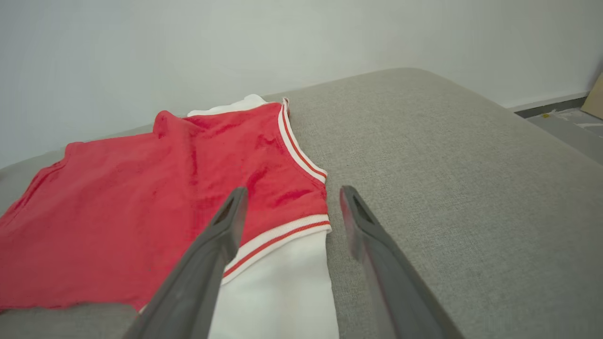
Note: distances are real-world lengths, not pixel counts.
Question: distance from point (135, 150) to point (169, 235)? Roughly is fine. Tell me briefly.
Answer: That's roughly 7 inches.

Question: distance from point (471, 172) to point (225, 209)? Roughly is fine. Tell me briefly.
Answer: That's roughly 9 inches.

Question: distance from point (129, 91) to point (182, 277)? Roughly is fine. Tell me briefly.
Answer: That's roughly 28 inches.

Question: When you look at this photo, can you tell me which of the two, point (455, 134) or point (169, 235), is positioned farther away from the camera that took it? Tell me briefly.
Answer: My answer is point (455, 134).

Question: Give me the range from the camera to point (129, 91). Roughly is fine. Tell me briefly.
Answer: About 23 inches.

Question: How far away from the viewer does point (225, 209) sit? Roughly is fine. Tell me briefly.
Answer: 4 inches, roughly.

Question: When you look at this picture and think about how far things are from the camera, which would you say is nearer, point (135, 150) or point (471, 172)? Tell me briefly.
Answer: Closer: point (471, 172)

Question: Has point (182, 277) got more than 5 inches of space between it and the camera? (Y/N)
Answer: N

